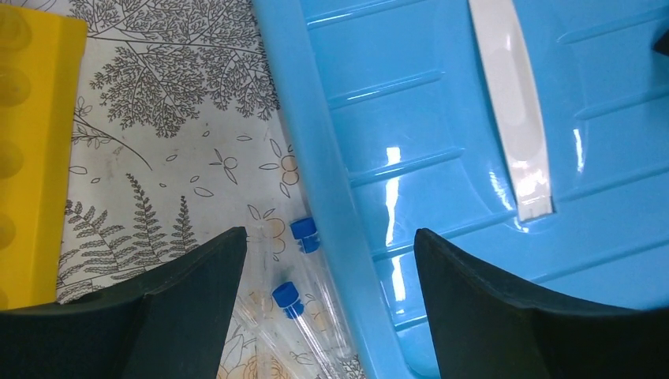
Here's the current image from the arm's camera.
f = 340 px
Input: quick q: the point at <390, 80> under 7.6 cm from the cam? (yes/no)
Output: No.
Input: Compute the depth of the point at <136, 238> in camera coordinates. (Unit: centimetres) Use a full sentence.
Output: The point at <136, 238> appears at a camera distance of 17.2 cm.
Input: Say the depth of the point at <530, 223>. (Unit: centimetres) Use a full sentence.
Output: The point at <530, 223> is at a depth of 18.7 cm.
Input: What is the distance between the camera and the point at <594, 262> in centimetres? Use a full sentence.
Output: The distance between the camera and the point at <594, 262> comes out to 19.2 cm.
